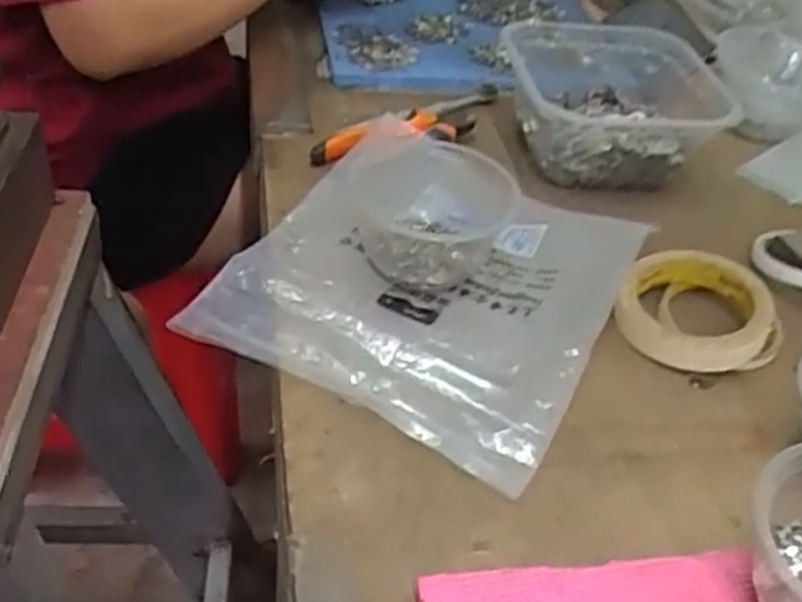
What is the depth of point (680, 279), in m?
0.559
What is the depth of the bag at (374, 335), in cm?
56.8
